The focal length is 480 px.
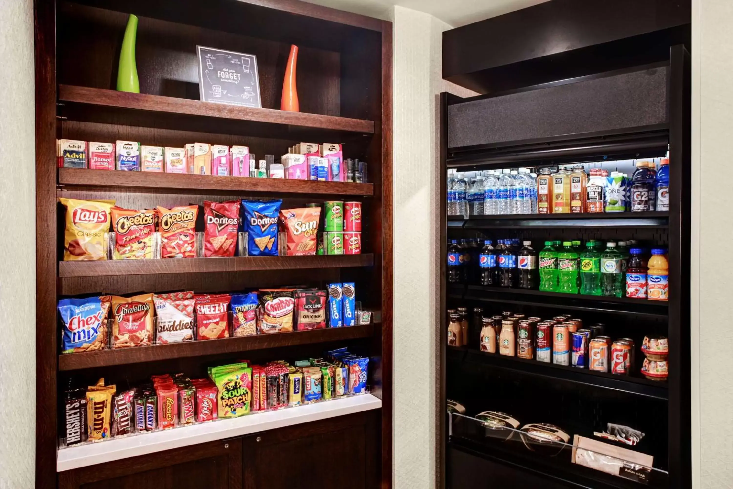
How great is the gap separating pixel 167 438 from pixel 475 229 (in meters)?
1.79

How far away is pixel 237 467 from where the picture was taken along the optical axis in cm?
199

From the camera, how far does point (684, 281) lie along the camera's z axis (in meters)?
1.82

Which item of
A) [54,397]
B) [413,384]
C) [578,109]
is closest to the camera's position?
[54,397]

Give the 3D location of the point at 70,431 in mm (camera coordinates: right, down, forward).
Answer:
(-1107, 702, 1780)

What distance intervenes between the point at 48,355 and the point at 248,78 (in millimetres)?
1381

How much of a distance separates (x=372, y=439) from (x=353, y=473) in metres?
0.18

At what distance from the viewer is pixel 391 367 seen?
92.6 inches

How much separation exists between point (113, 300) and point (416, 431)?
61.1 inches

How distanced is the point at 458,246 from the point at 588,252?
0.65 meters

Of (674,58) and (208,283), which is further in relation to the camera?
(208,283)

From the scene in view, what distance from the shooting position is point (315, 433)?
7.09ft

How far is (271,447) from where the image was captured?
6.77 feet

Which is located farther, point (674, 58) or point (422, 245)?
point (422, 245)

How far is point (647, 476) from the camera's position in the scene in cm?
192

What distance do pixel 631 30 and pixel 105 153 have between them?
2.16 metres

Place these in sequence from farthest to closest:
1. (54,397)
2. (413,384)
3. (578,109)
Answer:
(413,384)
(578,109)
(54,397)

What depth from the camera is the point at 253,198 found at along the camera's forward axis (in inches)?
93.8

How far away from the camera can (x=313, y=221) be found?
88.3 inches

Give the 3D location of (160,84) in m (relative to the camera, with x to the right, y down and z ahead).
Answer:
(-0.95, -0.73, 2.19)

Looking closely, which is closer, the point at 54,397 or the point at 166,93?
the point at 54,397

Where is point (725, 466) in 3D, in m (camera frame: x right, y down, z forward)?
(1.26, 0.78, 1.67)

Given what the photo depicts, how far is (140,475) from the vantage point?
71.9 inches
